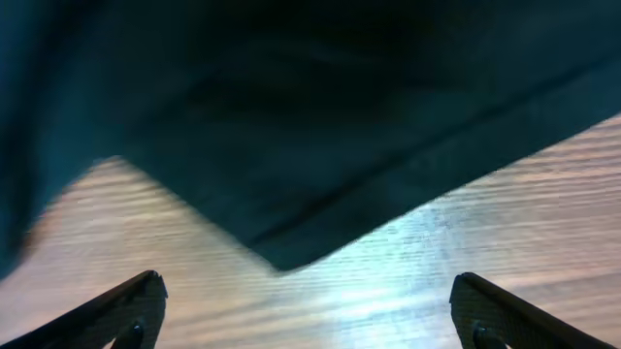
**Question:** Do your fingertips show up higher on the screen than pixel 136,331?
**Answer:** Yes.

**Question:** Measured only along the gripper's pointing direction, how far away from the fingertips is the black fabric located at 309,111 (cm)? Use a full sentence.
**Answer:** Counting only the direction the gripper points, the black fabric located at 309,111 is ahead of the jaw tips by 3.8 centimeters.

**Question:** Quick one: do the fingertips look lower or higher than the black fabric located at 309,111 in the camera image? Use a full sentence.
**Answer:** The fingertips are lower in the camera image.

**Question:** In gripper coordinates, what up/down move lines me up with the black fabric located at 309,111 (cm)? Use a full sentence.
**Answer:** The TCP, moving up or down in gripper coordinates to center on the black fabric located at 309,111, needs to go 4.5 centimeters up.

